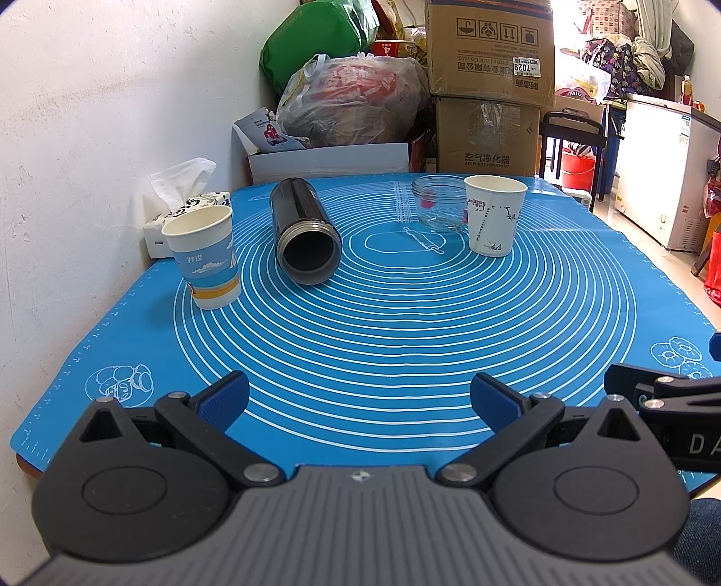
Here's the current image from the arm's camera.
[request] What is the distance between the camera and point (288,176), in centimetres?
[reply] about 71.9 centimetres
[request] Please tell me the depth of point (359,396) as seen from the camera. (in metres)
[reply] about 0.213 metres
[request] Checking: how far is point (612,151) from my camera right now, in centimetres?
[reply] about 172.3 centimetres
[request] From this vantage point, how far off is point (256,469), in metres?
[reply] about 0.060 metres
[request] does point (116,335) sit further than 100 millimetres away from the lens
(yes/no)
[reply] yes
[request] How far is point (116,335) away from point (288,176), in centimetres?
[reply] about 54.6 centimetres
